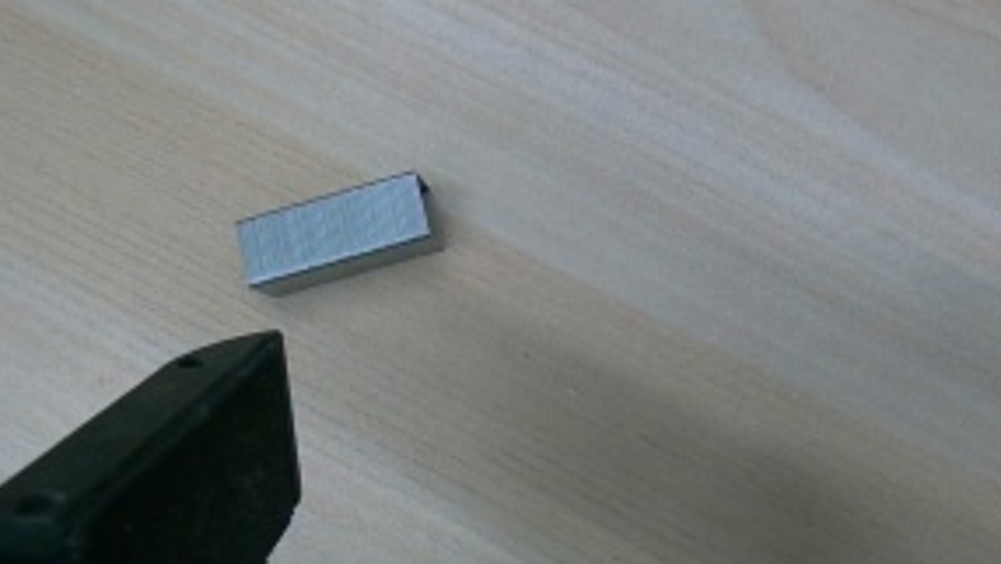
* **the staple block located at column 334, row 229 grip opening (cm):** 1.5
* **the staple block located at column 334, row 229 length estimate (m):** 0.034
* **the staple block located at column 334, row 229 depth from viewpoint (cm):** 13.2
